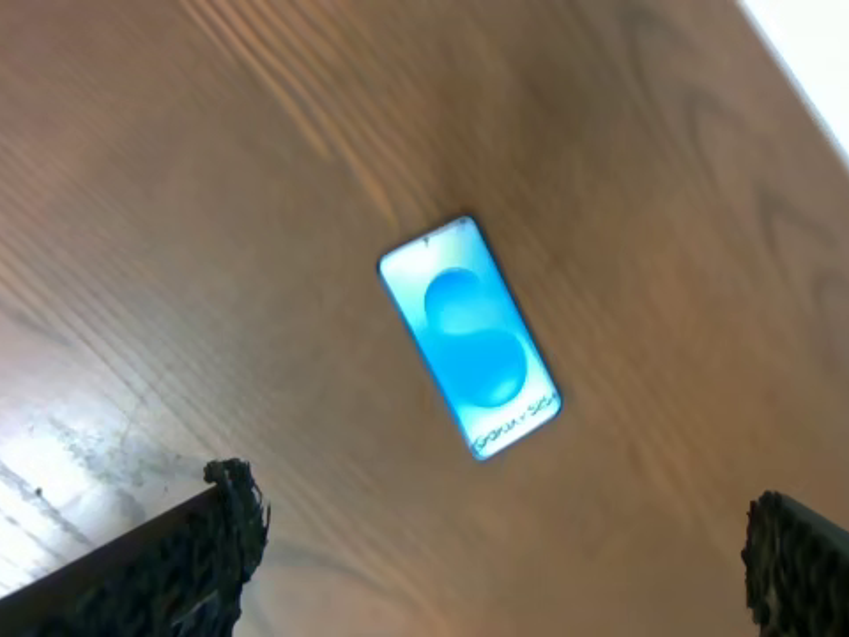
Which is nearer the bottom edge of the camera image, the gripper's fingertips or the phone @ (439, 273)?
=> The gripper's fingertips are nearer the bottom of the camera image than the phone @ (439, 273).
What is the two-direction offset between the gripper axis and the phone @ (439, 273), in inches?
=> Shift 1.7 inches to the left and 2.8 inches down.
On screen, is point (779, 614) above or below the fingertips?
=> In the image, point (779, 614) is below the fingertips.
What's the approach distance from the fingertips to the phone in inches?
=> About 11.5 inches, forward only.
